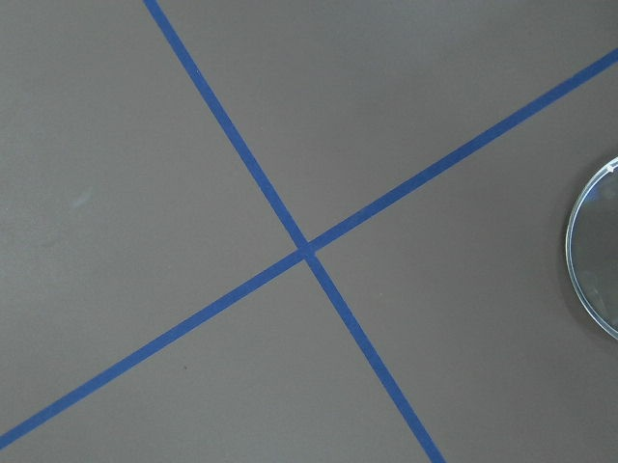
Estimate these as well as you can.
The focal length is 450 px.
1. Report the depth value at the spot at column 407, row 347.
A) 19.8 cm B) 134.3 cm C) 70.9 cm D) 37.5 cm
D
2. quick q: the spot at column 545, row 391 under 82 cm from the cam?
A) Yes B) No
A
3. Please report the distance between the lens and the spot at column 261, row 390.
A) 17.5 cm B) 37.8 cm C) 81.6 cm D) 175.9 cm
B
